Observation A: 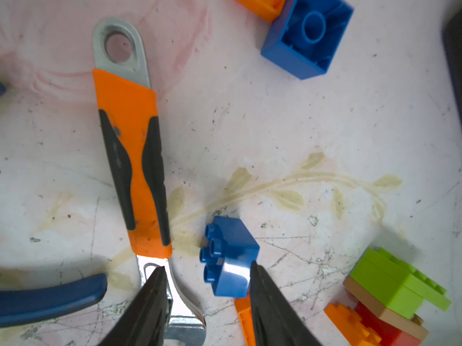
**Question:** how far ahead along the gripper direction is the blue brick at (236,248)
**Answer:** 1.3 centimeters

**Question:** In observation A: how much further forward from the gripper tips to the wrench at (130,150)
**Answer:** 2.9 centimeters

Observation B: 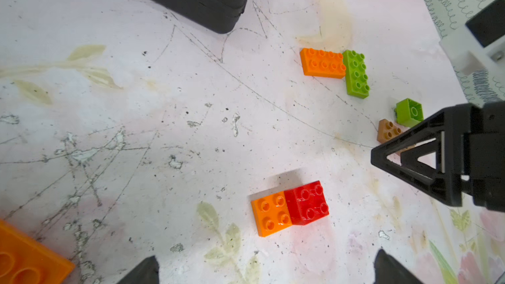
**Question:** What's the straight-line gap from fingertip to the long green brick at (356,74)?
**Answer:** 28.7 centimeters

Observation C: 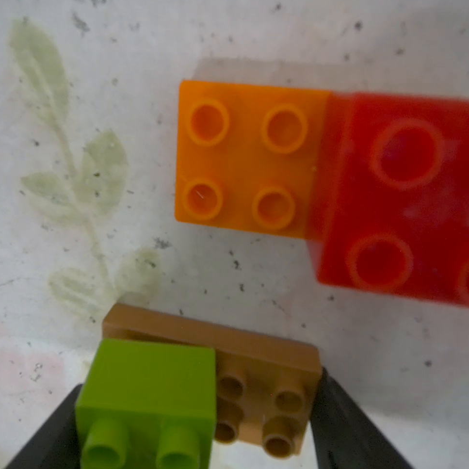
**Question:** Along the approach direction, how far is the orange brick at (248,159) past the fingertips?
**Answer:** 0.7 centimeters

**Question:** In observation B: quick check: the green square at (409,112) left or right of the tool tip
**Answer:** Right

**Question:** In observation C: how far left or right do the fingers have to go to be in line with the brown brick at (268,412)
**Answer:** 1.9 centimeters to the right

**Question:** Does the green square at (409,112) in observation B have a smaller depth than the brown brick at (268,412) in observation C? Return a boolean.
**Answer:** False

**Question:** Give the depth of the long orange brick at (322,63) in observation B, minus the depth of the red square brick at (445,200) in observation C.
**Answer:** 23.7 centimeters

